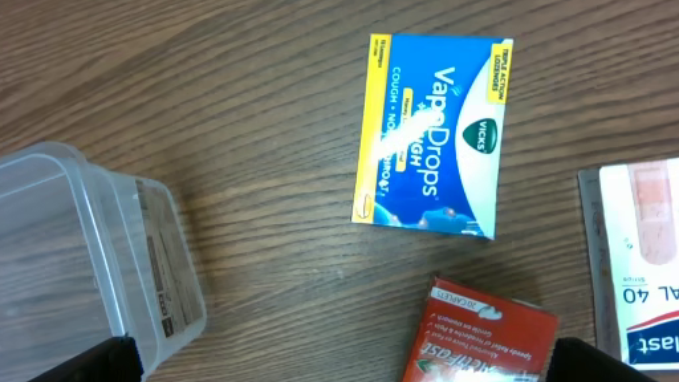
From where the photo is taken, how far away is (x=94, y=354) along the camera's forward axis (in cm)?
8.1

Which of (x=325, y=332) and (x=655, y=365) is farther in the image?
(x=325, y=332)

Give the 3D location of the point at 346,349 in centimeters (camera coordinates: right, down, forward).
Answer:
(0.5, 10.2, 27.4)

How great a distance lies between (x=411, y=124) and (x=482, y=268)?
0.326 ft

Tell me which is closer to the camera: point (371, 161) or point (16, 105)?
point (371, 161)

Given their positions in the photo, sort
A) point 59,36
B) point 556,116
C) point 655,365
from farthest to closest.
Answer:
point 59,36, point 556,116, point 655,365

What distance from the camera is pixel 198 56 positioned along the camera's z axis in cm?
29.9

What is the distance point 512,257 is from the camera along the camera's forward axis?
0.261 meters

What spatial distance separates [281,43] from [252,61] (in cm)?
2.3

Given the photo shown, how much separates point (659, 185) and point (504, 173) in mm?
78

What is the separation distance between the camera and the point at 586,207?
0.254 meters

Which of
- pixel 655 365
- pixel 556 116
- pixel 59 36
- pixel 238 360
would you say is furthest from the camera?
pixel 59 36

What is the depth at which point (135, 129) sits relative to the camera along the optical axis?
0.304 metres

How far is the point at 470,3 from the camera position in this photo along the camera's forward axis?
272 mm

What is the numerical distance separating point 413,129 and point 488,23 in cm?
9.0

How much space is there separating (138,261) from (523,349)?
0.211m

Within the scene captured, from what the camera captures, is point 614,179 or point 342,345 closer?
point 614,179

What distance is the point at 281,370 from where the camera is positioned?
0.918 feet

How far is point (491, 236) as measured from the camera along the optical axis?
238mm

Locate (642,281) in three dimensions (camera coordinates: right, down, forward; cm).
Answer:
(15.5, 4.7, 21.7)

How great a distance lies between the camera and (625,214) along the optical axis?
0.724ft

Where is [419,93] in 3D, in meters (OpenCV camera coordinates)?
(0.045, -0.055, 0.245)

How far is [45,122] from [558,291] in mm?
371
